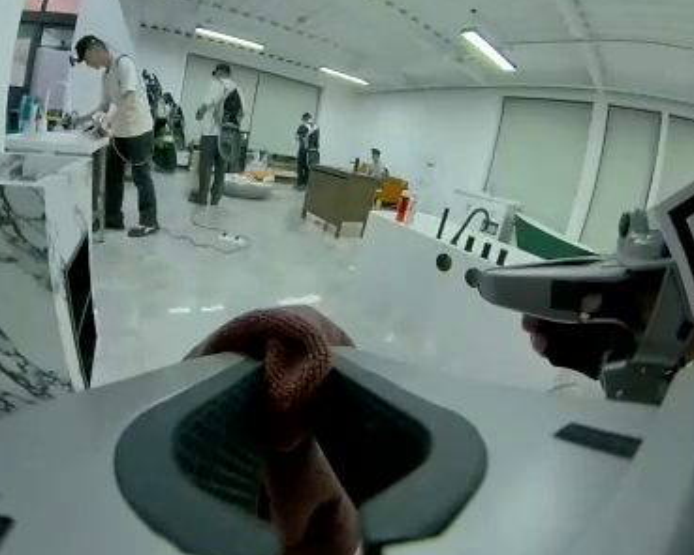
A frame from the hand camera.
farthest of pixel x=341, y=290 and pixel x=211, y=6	pixel x=211, y=6
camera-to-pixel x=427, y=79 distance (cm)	488
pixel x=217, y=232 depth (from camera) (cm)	248
